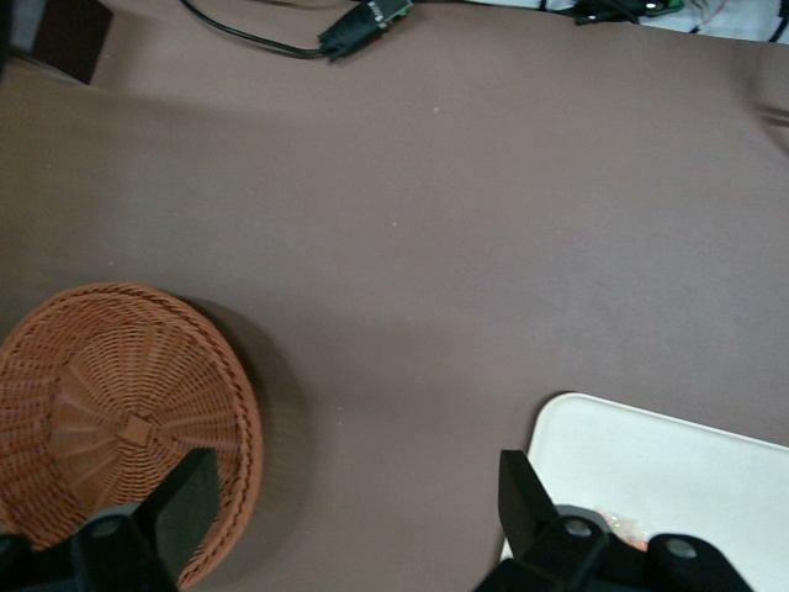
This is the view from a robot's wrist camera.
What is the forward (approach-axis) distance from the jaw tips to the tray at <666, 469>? 230 mm.
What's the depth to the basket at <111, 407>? 476 mm.
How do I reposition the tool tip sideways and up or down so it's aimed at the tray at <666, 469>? Right: 248 mm; down: 133 mm.
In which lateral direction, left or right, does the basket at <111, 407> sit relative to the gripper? Left.
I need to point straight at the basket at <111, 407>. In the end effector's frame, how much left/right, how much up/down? Left: 273 mm; down: 104 mm.
